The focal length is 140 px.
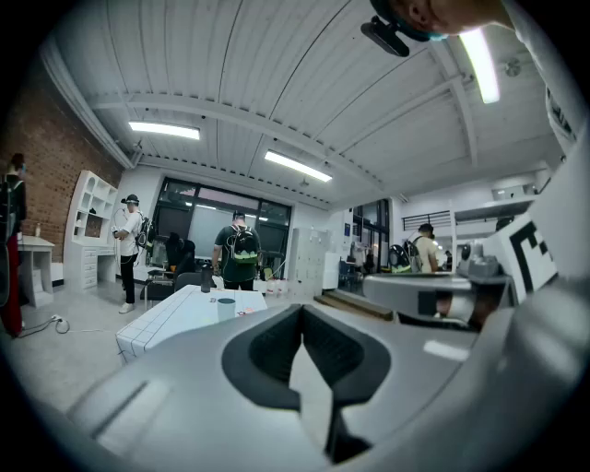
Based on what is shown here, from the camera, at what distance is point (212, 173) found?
290.2 centimetres

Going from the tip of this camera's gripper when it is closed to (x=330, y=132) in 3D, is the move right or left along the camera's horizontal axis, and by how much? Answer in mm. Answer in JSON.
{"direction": "right", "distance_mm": 478}

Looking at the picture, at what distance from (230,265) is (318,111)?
7.567 feet

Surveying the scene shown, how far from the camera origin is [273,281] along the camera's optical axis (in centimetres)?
330.6

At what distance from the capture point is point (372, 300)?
0.416 ft

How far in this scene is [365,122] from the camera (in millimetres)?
1469

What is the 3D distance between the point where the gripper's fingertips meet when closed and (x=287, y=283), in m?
3.52

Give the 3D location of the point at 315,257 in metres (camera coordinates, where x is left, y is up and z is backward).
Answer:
(-0.456, -0.576, -3.494)

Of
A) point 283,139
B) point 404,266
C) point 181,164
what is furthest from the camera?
point 181,164

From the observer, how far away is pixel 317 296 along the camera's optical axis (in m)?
3.42

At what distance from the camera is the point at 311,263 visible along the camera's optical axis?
3.42 m

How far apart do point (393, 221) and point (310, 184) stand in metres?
3.76

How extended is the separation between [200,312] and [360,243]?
4876 mm

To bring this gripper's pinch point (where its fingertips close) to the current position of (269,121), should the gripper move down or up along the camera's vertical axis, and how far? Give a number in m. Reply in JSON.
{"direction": "up", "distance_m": 1.652}

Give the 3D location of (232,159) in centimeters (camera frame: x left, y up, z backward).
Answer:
(139.1, 163.2, -259.7)

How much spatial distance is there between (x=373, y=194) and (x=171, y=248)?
445.7 centimetres

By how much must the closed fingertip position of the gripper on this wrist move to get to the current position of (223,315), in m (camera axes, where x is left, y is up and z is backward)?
(0.316, -0.282, -0.379)

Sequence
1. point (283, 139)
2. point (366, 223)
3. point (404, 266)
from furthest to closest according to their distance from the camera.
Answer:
1. point (366, 223)
2. point (283, 139)
3. point (404, 266)

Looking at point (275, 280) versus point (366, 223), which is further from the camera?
point (366, 223)

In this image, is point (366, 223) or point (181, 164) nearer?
point (181, 164)

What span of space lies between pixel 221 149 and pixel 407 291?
3.22 metres

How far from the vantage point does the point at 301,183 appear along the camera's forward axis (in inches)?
105.22

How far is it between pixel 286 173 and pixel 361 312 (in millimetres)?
3399

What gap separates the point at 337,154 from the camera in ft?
7.09

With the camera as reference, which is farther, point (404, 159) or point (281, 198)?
point (281, 198)

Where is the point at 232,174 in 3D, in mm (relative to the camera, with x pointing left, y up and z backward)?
(1620, 1509, -3118)

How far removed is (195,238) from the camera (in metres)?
3.00
